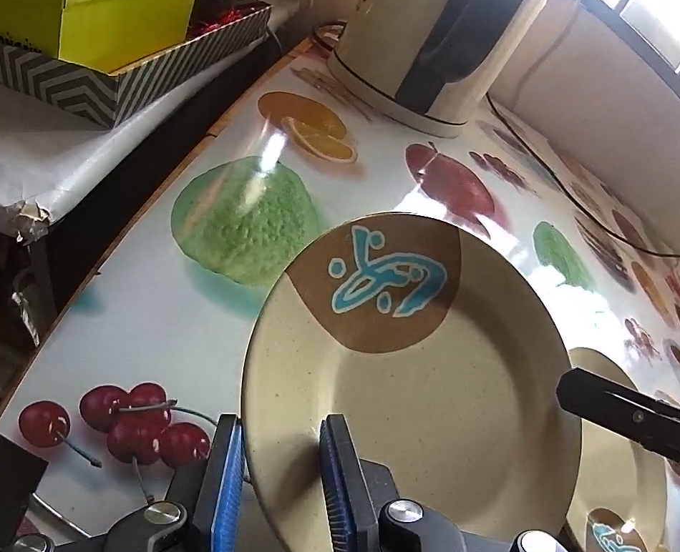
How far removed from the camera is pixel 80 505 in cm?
11.0

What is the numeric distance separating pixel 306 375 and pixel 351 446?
34 millimetres

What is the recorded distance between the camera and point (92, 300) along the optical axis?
154mm

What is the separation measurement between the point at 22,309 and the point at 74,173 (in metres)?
0.28

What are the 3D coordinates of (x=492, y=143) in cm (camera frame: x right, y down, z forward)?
(16.4, -14.1, 43.2)

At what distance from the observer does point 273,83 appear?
31.1 cm

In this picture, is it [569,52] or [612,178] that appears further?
[612,178]

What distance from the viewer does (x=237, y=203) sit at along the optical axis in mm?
216

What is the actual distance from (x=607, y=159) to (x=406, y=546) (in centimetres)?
68.0

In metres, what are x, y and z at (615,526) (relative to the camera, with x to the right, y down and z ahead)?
(0.168, 0.137, 0.187)

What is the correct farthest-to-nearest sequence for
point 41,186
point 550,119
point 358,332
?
point 550,119 > point 41,186 > point 358,332

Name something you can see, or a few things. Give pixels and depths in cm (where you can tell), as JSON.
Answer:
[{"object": "cream kettle", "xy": [438, 30]}, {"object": "striped tray", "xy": [109, 87], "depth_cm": 19.7}]

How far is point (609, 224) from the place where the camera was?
48.8 cm

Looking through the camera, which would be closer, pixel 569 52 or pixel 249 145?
pixel 249 145

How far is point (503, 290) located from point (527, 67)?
0.48 metres

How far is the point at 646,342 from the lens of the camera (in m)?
0.35

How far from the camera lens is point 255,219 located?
215 mm

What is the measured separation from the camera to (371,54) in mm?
332
